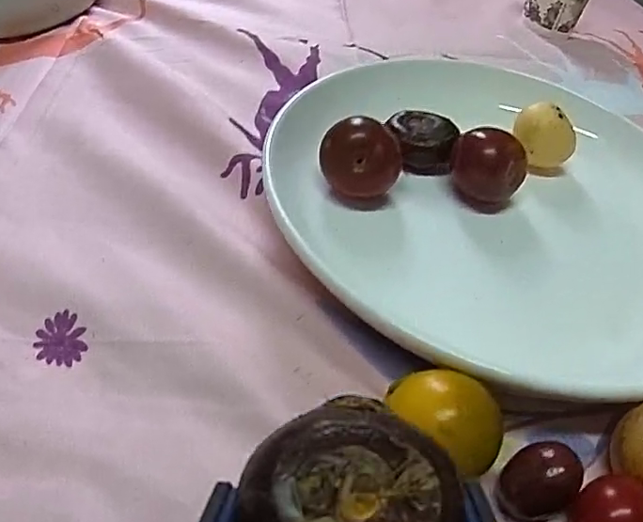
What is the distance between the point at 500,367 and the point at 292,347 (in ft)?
0.272

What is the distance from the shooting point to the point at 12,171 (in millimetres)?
304

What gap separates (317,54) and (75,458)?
332 millimetres

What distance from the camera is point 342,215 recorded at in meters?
0.275

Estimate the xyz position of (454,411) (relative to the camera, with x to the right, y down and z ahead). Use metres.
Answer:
(0.042, 0.047, 0.174)

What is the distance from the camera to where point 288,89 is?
381mm

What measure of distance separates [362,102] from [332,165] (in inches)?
3.11

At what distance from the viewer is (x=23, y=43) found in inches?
17.90

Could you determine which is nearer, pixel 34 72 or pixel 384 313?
pixel 384 313

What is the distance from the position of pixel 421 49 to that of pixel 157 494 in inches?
15.56

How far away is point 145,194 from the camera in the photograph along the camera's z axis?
0.290 meters

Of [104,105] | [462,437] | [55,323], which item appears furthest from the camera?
[104,105]

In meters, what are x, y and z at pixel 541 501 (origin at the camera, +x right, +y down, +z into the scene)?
(0.070, 0.075, 0.163)

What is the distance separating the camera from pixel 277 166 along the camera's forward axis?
262 millimetres

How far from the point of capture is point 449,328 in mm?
231

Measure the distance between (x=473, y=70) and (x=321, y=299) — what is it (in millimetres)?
209

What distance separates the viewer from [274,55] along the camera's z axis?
1.335 feet

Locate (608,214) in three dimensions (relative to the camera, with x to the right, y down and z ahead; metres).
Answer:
(0.163, -0.031, 0.302)

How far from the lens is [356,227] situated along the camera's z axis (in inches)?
10.69

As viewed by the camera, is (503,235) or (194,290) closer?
(194,290)

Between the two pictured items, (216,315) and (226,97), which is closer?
(216,315)

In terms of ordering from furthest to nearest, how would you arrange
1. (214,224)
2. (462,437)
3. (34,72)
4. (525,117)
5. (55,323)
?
(34,72) > (525,117) > (214,224) > (55,323) > (462,437)

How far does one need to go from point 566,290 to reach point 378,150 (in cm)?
10.9
